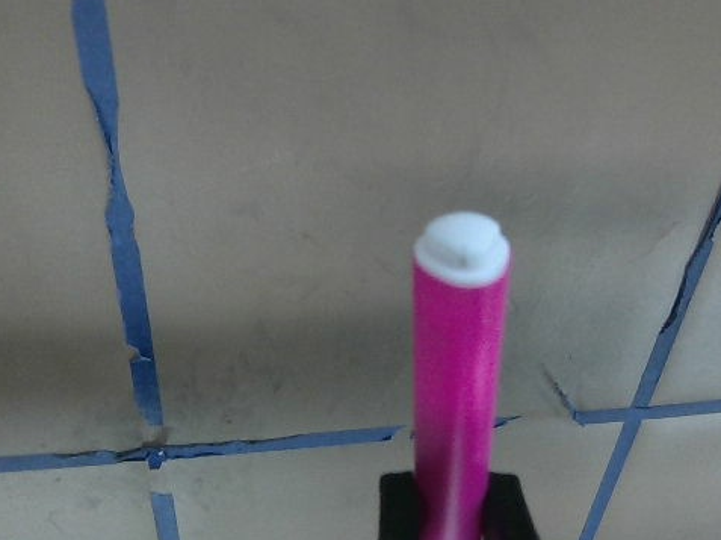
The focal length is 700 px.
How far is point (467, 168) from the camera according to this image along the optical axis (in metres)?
0.261

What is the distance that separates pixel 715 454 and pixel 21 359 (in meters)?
0.359

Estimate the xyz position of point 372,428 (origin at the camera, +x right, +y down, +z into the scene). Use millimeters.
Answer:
(6, 76, 336)

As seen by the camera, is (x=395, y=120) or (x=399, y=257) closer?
(x=395, y=120)

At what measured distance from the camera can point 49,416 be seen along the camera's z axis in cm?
30.3

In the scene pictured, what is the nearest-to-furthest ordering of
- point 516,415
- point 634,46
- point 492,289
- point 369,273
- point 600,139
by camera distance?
point 492,289
point 634,46
point 600,139
point 369,273
point 516,415

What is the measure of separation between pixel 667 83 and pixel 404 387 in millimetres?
171

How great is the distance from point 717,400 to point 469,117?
0.226 metres

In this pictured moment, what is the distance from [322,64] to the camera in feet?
0.759

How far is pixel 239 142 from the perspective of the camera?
0.243 m

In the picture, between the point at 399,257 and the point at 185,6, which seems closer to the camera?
the point at 185,6

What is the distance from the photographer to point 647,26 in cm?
23.8

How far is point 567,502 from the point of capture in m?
0.395

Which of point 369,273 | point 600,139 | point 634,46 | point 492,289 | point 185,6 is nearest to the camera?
point 492,289

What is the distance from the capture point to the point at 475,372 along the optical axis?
0.121 metres

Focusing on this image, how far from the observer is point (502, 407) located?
1.118 ft

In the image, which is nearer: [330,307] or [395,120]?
[395,120]

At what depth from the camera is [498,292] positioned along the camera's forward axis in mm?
112

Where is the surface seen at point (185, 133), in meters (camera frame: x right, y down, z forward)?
(-0.059, -0.046, 0.239)

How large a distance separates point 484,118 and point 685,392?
0.201 metres

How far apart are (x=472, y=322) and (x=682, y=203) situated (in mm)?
209

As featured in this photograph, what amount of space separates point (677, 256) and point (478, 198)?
0.101 metres

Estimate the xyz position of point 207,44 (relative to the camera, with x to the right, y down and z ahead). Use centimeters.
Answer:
(-4.8, -7.1, 22.3)
